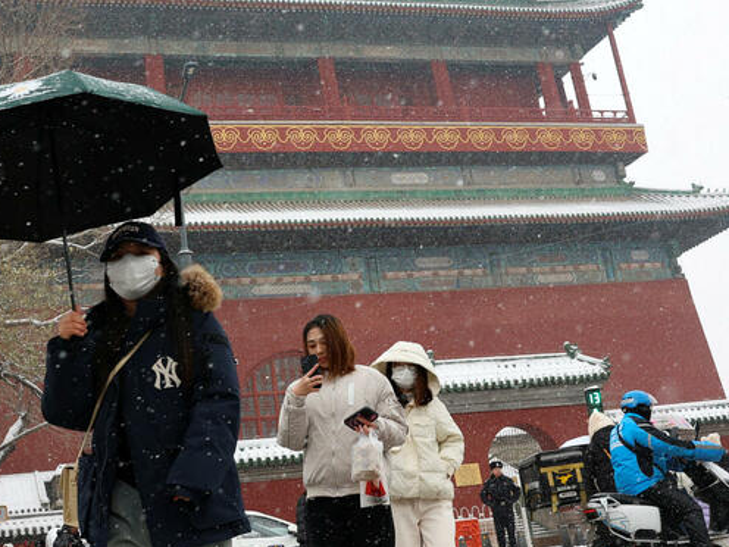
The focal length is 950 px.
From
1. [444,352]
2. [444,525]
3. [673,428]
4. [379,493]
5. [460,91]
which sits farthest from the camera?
[460,91]

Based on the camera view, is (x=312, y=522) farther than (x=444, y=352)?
No

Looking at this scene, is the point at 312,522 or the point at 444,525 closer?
the point at 312,522

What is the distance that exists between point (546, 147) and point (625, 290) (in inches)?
178

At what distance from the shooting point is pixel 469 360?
22344 millimetres

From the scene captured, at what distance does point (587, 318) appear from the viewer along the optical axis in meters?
25.9

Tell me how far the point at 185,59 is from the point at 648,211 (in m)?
13.1

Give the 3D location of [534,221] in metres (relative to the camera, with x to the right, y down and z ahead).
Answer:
(4.27, -1.31, 25.14)

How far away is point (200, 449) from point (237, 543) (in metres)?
10.6

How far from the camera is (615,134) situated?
28.5 m

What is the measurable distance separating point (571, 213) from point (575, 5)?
25.6 ft

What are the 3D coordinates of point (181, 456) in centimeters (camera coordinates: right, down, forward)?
(-55, 55, 283)

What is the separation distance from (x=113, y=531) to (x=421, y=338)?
2188 cm

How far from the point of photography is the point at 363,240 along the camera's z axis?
80.4ft

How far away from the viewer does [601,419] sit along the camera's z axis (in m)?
11.3

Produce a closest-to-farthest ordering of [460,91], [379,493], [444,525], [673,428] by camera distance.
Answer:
[379,493]
[444,525]
[673,428]
[460,91]

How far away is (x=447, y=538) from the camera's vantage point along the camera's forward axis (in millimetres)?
5295

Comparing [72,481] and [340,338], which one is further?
[340,338]

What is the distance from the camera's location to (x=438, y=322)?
24772 millimetres

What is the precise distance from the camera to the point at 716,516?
25.6 ft

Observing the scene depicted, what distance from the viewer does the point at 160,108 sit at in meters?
3.77

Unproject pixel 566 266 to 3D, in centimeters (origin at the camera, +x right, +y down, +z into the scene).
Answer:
(533, -15, 2633)

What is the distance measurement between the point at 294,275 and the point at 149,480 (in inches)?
832
